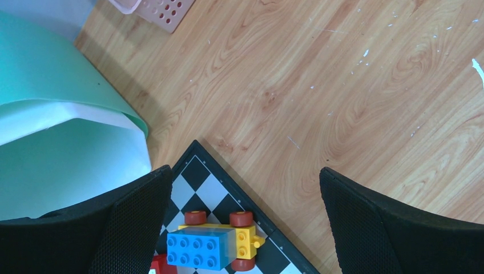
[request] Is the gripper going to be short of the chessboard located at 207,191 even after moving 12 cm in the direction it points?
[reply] no
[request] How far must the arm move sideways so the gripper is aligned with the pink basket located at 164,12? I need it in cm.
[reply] 12.7 cm to the left
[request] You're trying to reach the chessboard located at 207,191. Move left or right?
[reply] left
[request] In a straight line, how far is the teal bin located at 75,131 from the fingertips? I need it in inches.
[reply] 17.0 in
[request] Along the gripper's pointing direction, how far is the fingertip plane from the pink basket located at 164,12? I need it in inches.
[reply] 11.5 in
